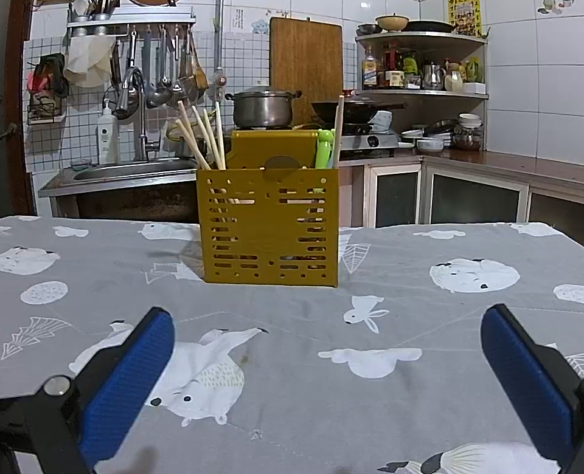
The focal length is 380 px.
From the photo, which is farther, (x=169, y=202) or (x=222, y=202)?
(x=169, y=202)

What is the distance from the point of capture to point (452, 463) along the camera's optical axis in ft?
0.56

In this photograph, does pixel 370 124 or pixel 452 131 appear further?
pixel 452 131

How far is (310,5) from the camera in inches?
68.16

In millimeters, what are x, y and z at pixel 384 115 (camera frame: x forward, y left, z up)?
(1838, -476, 629)

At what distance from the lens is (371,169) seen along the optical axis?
1478 millimetres

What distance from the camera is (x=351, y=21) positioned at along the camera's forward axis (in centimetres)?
186.3

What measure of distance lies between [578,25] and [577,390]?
1.95 m

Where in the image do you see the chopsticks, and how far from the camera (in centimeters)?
(213, 144), 44.0 centimeters

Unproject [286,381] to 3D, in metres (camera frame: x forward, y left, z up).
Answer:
(0.259, 0.006, -0.105)

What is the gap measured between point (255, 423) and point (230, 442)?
22mm

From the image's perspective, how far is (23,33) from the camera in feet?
3.83

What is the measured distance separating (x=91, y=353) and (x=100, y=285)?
0.14m

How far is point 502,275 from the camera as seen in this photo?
15.67 inches

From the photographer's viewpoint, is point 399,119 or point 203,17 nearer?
point 203,17

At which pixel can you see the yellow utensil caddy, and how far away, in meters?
[267,224], 0.397 meters

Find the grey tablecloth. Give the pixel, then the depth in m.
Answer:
(299, 406), 0.234 m

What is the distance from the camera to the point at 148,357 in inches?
3.77

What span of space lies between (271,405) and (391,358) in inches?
4.07

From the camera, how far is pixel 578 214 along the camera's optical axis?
39.24 inches
